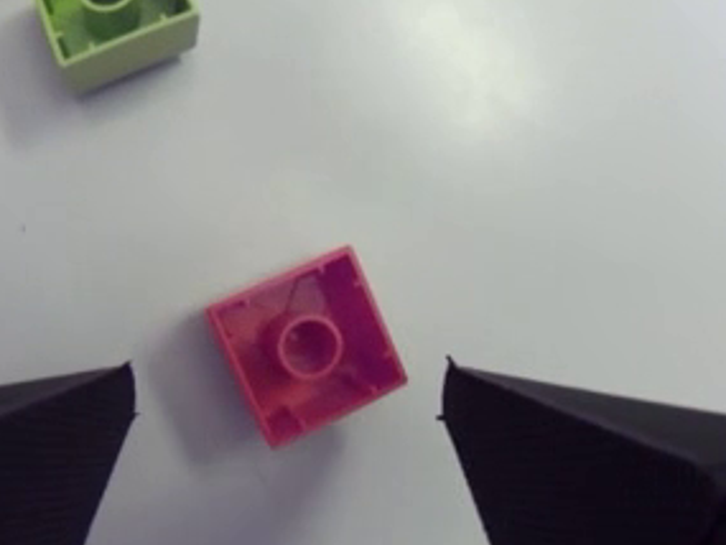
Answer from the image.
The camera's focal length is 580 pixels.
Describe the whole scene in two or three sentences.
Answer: A pinkish-red toy brick lies upside down on a plain pale surface, with its hollow underside and round central tube showing. Two dark gripper fingers reach in from the lower left and lower right, on either side of the brick. Part of a lime-green brick, also upside down, is visible at the top left.
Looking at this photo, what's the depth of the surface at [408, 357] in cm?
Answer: 14.4cm
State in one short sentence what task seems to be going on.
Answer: The gripper seems to be lining up to pick up the red brick.
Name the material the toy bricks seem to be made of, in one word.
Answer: Plastic
